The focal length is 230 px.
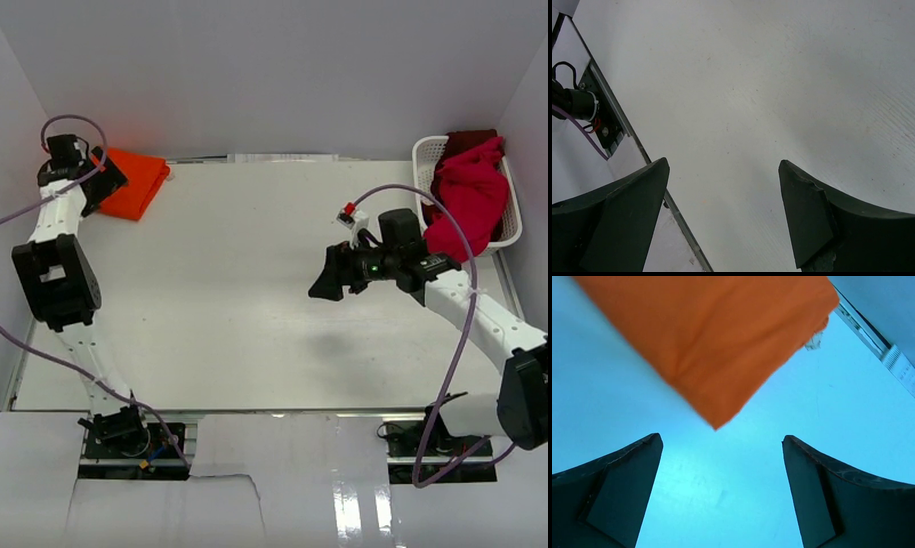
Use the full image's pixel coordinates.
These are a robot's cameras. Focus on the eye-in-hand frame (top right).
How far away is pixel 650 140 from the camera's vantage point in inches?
16.16

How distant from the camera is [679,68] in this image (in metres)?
0.378

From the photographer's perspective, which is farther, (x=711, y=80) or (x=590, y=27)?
(x=590, y=27)

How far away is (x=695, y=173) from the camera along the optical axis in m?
0.351

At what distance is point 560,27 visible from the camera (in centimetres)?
62.7

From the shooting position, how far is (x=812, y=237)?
0.292 ft

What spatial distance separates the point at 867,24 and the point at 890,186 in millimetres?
166

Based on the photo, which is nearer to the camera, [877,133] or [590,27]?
[877,133]

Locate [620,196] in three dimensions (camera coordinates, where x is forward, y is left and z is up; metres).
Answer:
(0.086, 0.043, -0.023)

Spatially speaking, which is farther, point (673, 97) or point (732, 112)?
point (673, 97)

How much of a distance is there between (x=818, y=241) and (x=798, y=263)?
0.113 feet

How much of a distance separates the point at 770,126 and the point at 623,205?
22.3 cm

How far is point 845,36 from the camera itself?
24.7cm

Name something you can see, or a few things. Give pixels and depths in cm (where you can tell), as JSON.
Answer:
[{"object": "metal rail", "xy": [617, 110], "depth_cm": 46.9}, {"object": "cable", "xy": [572, 120]}]

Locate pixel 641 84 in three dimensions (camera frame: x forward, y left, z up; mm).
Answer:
(431, 174, 97)

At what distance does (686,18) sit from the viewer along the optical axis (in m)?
0.375

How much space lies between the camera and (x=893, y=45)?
223 mm

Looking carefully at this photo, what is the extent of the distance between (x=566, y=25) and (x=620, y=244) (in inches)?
29.00
